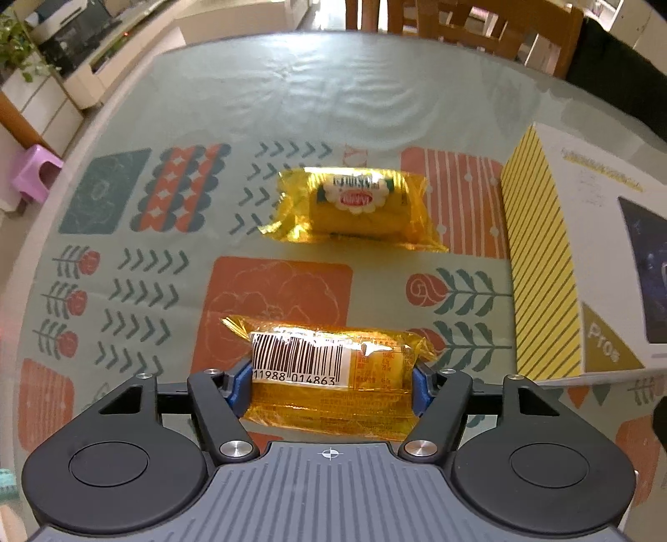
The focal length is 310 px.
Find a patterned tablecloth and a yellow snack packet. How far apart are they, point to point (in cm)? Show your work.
Patterned tablecloth: at (125, 200), depth ≈ 24.3 cm
Yellow snack packet: at (329, 386), depth ≈ 11.8 cm
Difference in the image plane ≈ 23.0 cm
Depth difference = 24.3 − 11.8 = 12.5 cm
Total distance = √(difference in the image plane² + depth difference²) = √(23.0² + 12.5²) = 26.2 cm
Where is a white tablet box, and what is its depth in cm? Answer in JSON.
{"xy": [584, 234], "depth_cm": 14.1}
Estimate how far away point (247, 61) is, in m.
0.305
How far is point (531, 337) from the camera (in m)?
0.171
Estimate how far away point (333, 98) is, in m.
0.272
